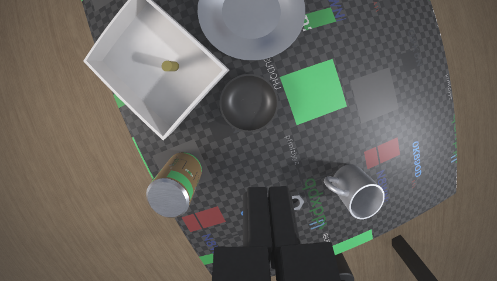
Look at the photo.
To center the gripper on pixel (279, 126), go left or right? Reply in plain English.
To center on pixel (279, 126), the arm must translate right.
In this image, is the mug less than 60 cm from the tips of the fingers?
Yep.
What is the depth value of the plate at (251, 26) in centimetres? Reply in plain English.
The distance from the camera to the plate at (251, 26) comes out to 37.8 cm.
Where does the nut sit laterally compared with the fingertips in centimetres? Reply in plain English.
Measured sideways from the fingers, the position of the nut is 9.4 cm right.
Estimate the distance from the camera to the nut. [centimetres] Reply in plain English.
Seen from the camera, the nut lies at a depth of 46.1 cm.
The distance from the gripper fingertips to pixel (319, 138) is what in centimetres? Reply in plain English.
The distance separating pixel (319, 138) from the fingertips is 34.0 cm.
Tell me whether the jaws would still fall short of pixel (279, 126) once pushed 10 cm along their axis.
Yep.
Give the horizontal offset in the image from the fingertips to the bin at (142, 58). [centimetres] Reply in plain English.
Compared with the fingertips, the bin sits off to the side by 18.8 cm left.
